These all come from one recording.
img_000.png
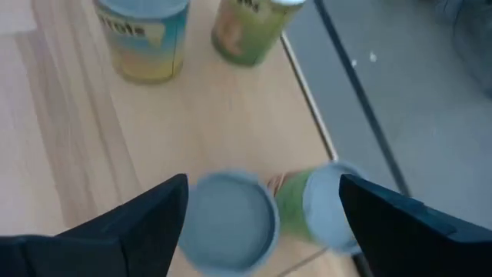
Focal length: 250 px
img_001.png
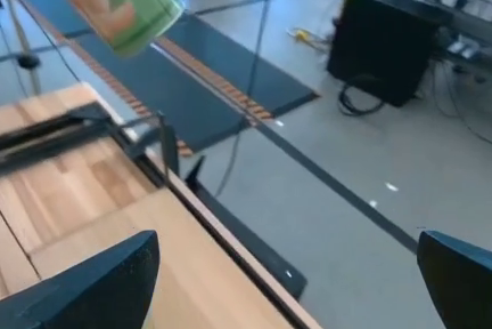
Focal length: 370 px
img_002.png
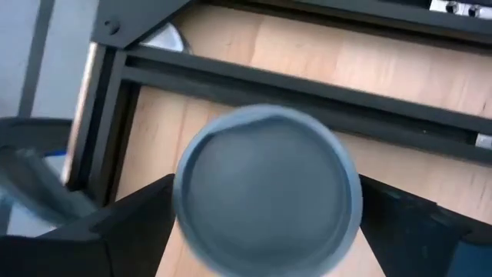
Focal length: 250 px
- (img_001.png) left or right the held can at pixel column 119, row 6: left
